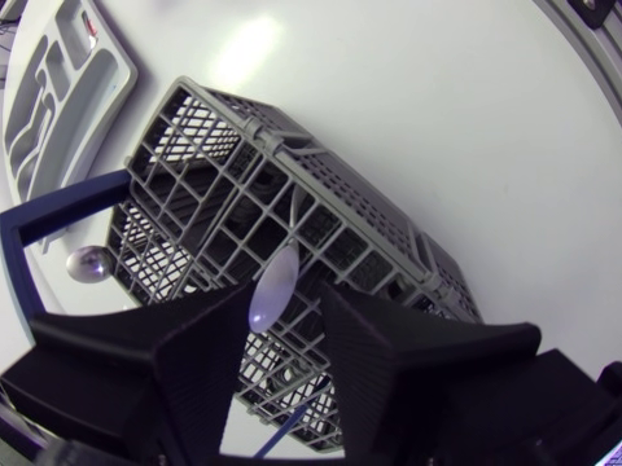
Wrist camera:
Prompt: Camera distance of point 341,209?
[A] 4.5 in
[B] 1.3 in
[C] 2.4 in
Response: [A] 4.5 in

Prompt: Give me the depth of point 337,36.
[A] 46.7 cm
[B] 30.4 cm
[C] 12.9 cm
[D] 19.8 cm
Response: [D] 19.8 cm

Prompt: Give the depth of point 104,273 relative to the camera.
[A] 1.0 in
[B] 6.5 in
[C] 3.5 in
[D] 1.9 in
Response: [B] 6.5 in

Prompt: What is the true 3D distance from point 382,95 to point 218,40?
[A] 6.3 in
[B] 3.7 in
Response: [A] 6.3 in

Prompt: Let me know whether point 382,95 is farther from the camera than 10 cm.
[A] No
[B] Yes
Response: [B] Yes

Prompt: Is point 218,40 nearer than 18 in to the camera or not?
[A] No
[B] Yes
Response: [B] Yes

